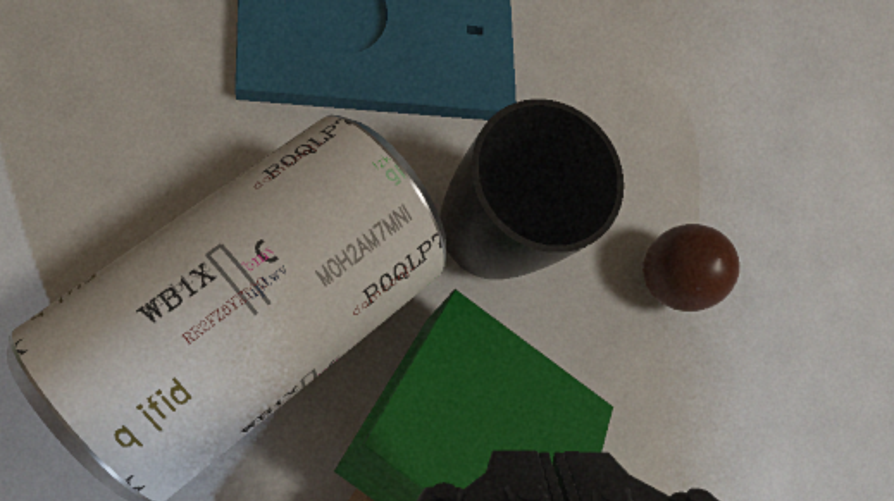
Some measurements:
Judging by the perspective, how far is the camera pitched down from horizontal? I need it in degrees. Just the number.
68
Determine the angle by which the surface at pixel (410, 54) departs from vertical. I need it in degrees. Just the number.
90
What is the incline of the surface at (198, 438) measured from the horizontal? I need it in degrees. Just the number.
53
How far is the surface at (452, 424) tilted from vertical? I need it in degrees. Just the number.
63
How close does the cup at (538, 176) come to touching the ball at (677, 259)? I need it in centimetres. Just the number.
4
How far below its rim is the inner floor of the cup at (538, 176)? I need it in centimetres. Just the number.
5
